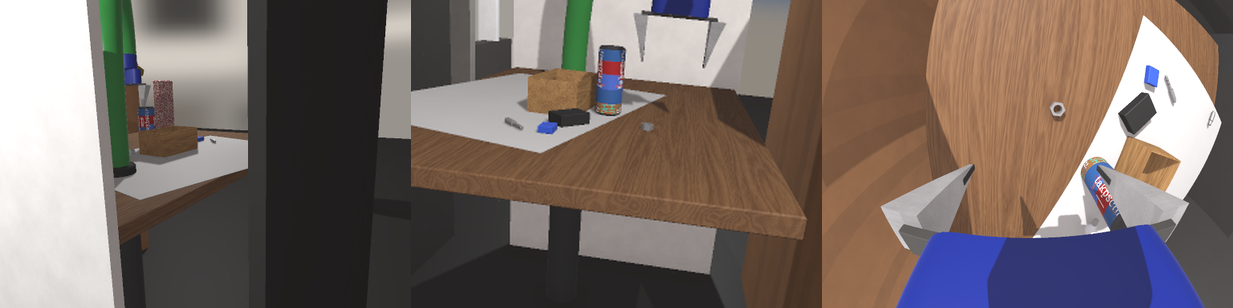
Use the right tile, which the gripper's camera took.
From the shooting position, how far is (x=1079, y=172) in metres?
0.274

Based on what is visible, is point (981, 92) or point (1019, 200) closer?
point (981, 92)

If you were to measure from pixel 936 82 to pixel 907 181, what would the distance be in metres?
0.279

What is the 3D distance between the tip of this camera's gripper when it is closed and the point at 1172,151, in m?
0.346

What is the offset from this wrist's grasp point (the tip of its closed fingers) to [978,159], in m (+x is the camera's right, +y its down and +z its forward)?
(-0.090, -0.002, 0.124)

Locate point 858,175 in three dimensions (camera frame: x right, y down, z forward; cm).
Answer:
(-29.5, 3.8, 16.9)

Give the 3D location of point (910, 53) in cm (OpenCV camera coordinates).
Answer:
(-27.1, -23.3, 25.1)

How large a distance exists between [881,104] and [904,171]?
0.177m

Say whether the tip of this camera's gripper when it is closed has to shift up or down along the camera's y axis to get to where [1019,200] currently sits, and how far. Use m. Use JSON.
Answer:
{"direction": "down", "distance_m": 0.078}

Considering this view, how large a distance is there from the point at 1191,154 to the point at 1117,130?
0.934 ft

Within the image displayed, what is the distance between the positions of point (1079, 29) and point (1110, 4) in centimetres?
8.6

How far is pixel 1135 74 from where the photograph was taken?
20.3 centimetres

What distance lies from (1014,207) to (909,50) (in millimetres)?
425

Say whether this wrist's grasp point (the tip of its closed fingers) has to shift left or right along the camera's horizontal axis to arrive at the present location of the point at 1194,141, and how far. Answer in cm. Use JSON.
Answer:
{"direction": "right", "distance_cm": 42.0}

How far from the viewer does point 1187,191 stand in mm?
323

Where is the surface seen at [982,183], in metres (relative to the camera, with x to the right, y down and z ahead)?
(-0.082, 0.053, 0.280)

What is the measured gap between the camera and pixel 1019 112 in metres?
0.231

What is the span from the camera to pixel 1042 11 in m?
0.168

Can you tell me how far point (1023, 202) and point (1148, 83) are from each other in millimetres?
317

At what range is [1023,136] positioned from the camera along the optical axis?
247mm

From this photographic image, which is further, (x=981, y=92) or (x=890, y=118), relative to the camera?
(x=890, y=118)

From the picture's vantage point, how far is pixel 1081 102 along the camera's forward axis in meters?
0.226

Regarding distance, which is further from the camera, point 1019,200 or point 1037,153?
point 1019,200

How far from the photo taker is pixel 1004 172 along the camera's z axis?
271 mm

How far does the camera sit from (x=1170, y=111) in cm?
22.7
